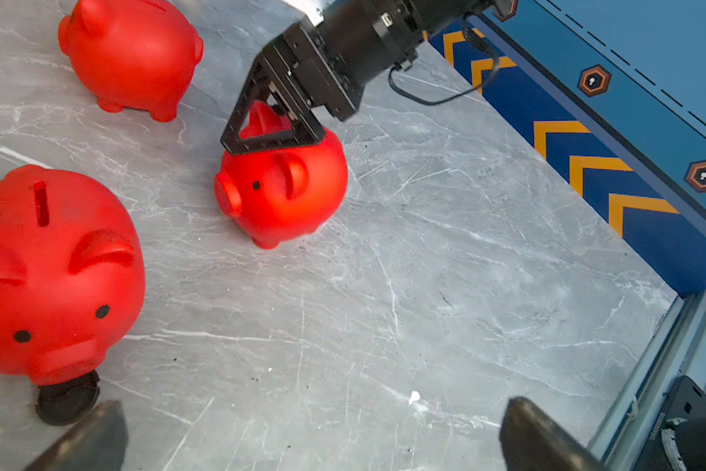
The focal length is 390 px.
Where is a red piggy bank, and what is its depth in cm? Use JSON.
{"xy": [133, 45], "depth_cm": 34.5}
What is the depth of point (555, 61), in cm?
66.9
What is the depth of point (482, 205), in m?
0.523
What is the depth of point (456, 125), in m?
0.618
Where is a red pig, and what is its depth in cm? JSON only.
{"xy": [43, 278], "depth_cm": 19.8}
